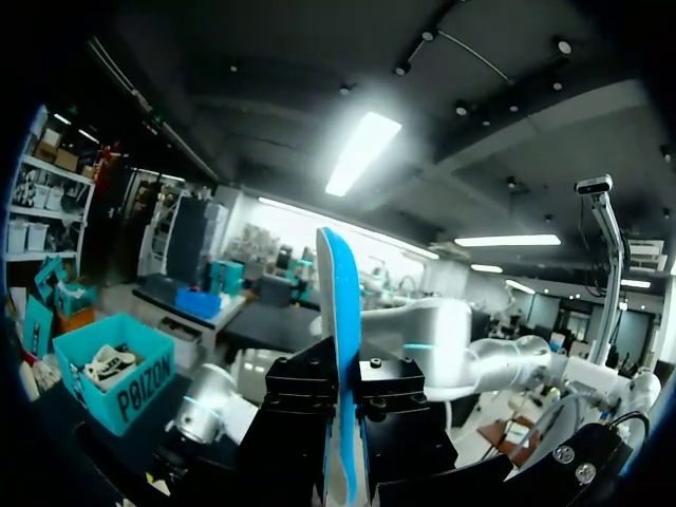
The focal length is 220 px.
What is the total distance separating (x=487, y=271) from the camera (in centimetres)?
540.6

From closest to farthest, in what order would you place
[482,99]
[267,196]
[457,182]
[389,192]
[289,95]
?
1. [482,99]
2. [289,95]
3. [457,182]
4. [389,192]
5. [267,196]

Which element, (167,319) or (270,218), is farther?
(270,218)

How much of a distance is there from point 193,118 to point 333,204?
11.976 ft

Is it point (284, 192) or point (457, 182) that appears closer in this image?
point (457, 182)

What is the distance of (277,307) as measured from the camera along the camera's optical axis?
2.23 m

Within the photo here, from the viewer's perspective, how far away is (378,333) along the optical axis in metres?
0.42

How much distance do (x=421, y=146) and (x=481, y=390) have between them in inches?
113.56

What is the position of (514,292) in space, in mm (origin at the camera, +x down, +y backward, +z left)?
(980, -5208, -5112)

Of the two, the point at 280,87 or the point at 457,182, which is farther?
the point at 457,182

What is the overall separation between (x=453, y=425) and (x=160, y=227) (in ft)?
19.74

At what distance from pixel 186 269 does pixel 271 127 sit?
266.7cm

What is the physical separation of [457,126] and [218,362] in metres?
3.20

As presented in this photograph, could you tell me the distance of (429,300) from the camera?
352mm

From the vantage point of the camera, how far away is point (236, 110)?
2676 mm

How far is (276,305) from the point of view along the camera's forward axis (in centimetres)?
229.2

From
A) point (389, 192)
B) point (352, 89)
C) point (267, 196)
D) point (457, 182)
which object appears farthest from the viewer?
point (267, 196)

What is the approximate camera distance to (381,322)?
0.42 meters

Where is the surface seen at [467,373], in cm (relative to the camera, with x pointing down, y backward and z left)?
(20.7, -32.2, -22.3)

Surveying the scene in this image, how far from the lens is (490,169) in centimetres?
251.0

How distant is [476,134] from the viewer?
5.421 ft

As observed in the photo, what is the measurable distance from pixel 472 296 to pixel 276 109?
6116 mm

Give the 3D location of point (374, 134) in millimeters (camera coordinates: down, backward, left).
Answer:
(-1178, -1867, -287)
